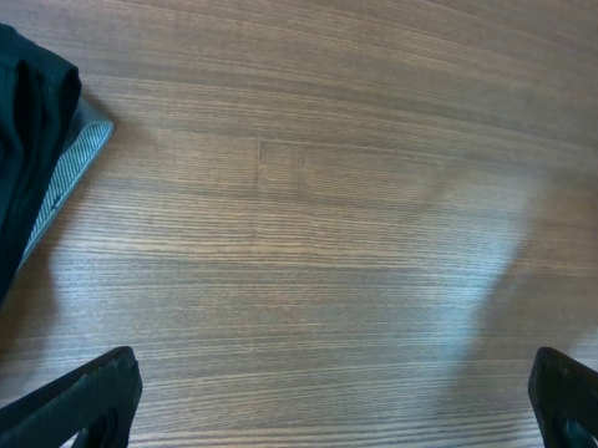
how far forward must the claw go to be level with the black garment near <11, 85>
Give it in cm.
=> 14.7cm
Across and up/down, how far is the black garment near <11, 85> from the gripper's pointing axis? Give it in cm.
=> 16.9cm left and 4.6cm up
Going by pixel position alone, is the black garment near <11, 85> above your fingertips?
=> yes
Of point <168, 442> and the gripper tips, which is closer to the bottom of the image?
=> point <168, 442>
